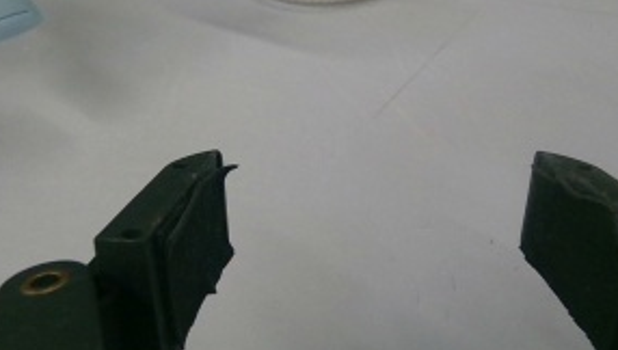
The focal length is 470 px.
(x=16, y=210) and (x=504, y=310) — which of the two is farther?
(x=16, y=210)

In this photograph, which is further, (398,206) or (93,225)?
(93,225)

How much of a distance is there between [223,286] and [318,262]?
3.5 centimetres

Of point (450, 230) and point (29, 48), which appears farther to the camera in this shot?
point (29, 48)

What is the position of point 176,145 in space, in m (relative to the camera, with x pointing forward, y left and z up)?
(0.234, 0.064, 0.014)

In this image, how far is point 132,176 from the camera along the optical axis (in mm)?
224

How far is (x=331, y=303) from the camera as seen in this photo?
6.19 inches

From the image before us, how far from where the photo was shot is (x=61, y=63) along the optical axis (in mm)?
321

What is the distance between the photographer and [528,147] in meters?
0.189

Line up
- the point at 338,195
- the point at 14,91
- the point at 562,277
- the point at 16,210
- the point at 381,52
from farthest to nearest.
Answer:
the point at 14,91 > the point at 381,52 > the point at 16,210 > the point at 338,195 > the point at 562,277

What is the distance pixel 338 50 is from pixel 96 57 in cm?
16.5

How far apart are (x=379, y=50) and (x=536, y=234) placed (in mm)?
189

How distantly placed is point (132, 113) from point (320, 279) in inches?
6.15

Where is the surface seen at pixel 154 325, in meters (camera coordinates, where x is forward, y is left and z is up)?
(0.072, 0.023, -0.023)

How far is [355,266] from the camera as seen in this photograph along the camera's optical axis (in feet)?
0.543

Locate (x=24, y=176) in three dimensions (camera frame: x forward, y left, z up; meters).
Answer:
(0.240, 0.140, 0.000)

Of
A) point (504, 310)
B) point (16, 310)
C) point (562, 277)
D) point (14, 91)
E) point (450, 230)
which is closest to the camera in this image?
point (16, 310)

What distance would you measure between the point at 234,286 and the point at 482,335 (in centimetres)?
8.5

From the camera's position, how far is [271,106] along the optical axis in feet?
0.796

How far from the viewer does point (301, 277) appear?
0.167 m

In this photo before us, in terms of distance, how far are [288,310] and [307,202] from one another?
0.048m

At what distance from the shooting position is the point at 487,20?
265 mm

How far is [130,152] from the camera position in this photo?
0.237 m
